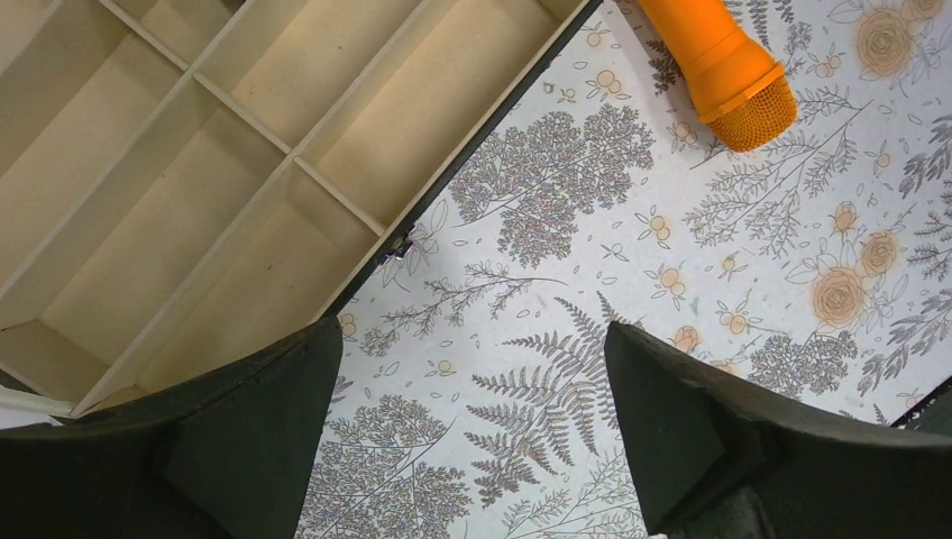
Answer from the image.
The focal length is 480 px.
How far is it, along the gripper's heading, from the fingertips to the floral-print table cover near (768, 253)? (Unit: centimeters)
About 13.7 centimeters along the axis.
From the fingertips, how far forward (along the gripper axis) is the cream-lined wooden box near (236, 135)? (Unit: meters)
0.148 meters or so.
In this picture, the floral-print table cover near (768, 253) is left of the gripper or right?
Right for the floral-print table cover near (768, 253).
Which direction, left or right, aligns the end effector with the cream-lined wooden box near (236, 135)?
That's left.
